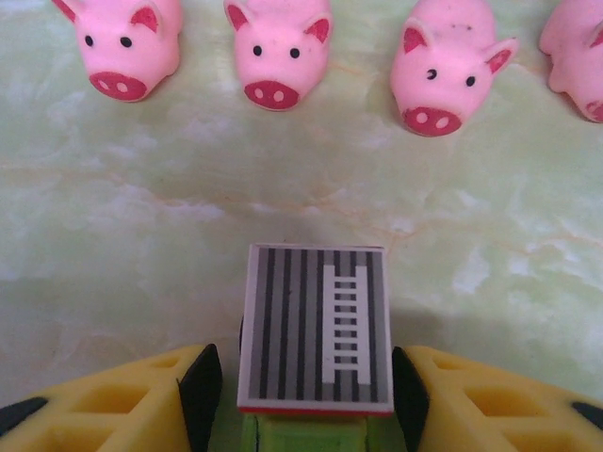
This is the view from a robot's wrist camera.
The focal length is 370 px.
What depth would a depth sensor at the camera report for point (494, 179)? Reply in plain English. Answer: From the viewpoint of this photo, point (494, 179) is 12 cm away.
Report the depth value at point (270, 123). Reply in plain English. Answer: The z-distance from the camera to point (270, 123) is 13 cm.
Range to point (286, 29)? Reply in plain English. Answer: The depth of point (286, 29) is 11 cm.
